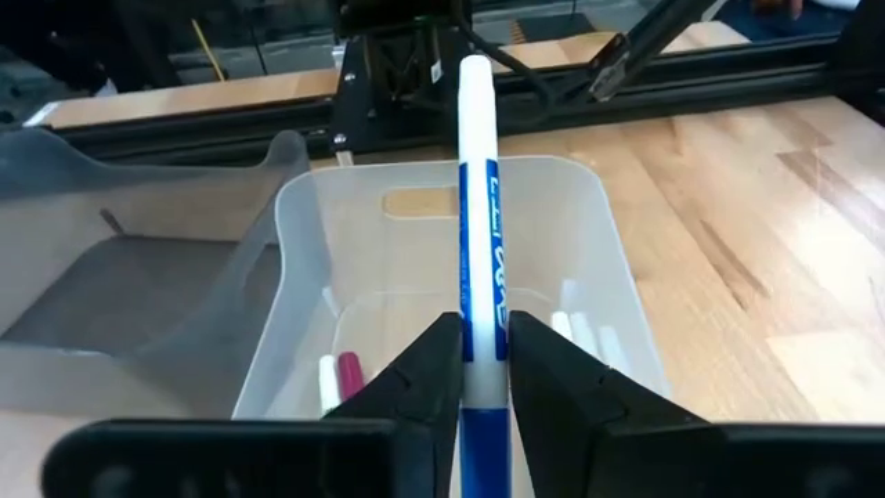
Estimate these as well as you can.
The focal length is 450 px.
[request] Next target the blue-and-white marker located at [476, 237]: what gripper-frame move gets the fingertips there, in inches? Tell me briefly.
[reply] I'd say 0.1 inches to the left, 0.8 inches up and 0.3 inches forward.
